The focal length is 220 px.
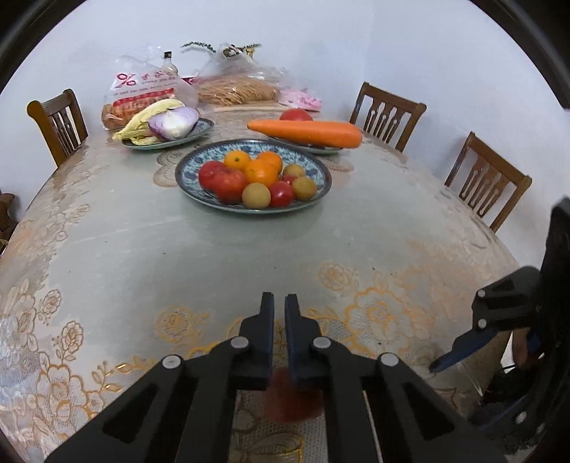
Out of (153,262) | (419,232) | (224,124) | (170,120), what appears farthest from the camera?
(224,124)

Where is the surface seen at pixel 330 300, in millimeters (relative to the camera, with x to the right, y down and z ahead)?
(38, 40, 147)

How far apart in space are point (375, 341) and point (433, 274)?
0.360 feet

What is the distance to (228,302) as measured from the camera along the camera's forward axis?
13.7 centimetres

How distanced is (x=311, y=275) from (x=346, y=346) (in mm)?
59

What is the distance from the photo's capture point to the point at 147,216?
0.18 meters

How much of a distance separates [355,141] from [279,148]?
0.419 feet

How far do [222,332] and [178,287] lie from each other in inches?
1.78

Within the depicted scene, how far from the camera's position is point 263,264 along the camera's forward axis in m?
0.16

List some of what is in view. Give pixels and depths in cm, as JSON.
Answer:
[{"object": "small red tomato", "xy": [296, 402], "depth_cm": 9.6}]

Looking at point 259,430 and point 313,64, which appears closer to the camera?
point 259,430

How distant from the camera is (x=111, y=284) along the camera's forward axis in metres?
0.13

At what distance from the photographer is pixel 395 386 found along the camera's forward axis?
0.05m

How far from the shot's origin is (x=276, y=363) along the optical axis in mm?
112

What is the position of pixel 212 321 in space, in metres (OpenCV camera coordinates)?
(-0.039, 0.048, 0.125)

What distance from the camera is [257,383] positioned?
0.210ft

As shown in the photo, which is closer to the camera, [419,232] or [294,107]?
[419,232]

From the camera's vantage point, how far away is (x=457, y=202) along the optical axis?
0.33 metres
